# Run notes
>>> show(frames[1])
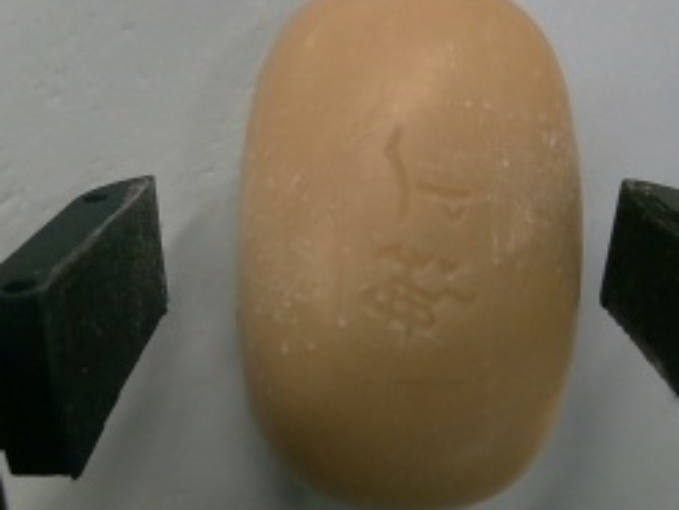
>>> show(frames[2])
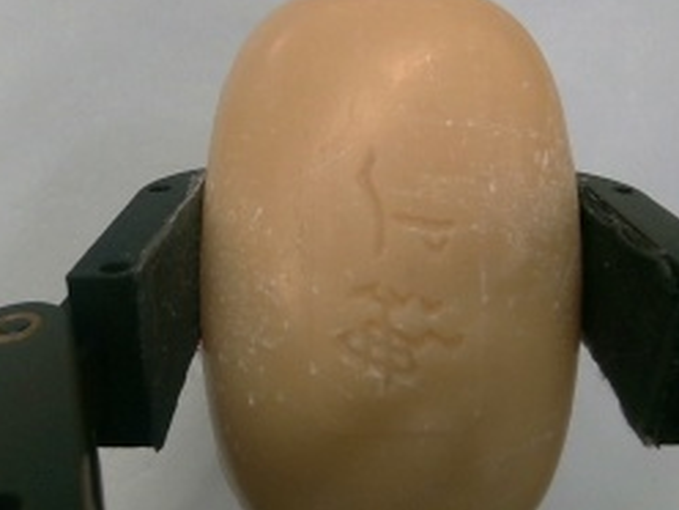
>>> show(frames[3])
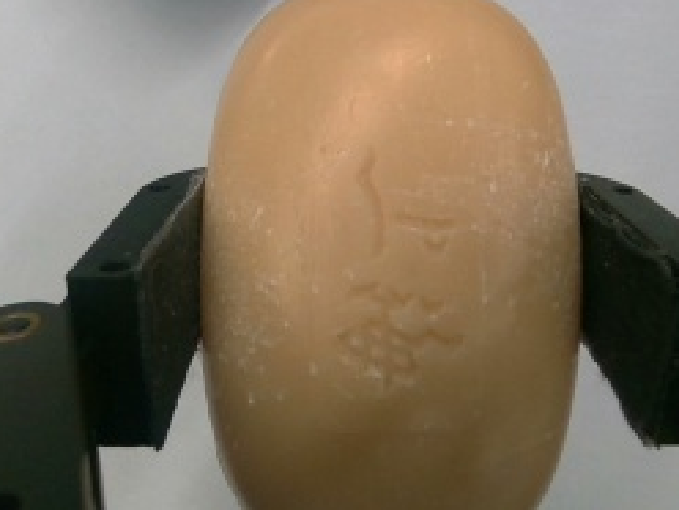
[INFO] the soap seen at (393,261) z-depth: 8 cm
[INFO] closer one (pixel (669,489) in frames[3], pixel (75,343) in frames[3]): pixel (75,343) in frames[3]
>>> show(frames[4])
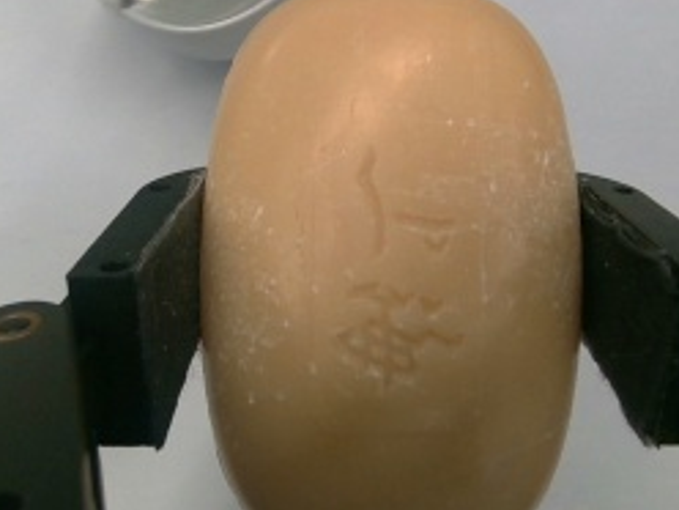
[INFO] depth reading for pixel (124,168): 21 cm
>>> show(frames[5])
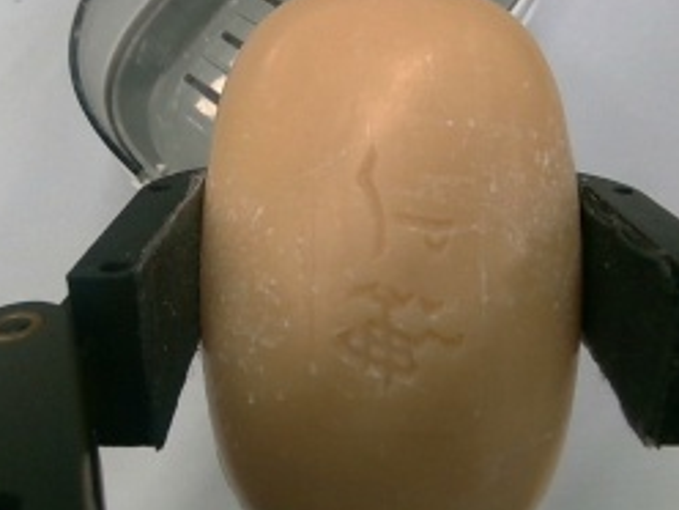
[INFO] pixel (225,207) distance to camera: 8 cm
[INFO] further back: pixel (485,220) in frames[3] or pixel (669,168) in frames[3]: pixel (669,168) in frames[3]
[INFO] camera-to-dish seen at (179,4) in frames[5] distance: 17 cm
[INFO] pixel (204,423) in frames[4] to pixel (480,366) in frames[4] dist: 15 cm
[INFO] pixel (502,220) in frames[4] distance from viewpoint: 8 cm
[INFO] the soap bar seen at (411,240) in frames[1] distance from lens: 9 cm
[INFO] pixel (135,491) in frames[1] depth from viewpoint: 12 cm
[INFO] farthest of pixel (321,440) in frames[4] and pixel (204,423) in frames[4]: pixel (204,423) in frames[4]
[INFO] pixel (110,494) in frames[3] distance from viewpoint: 20 cm
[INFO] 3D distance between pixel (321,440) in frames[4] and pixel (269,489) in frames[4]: 1 cm
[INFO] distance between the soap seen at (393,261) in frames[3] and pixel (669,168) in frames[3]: 17 cm
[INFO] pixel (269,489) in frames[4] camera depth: 8 cm
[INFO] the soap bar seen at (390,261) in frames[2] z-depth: 8 cm
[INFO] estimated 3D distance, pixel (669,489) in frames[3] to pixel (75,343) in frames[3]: 19 cm
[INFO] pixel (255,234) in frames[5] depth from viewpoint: 8 cm
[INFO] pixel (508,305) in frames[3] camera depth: 8 cm
